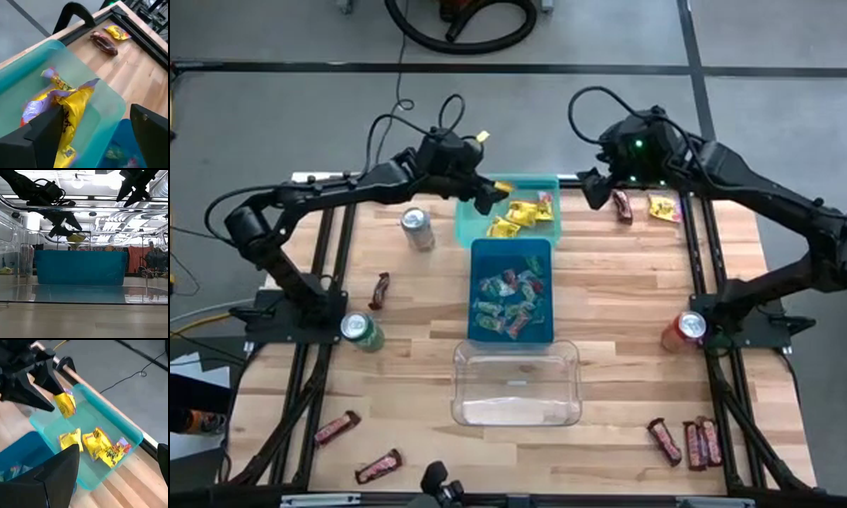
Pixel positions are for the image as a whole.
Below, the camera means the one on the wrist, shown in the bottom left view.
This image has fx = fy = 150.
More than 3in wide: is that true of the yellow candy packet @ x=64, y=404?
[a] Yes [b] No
b

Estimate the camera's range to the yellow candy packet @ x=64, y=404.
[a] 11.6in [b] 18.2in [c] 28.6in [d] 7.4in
a

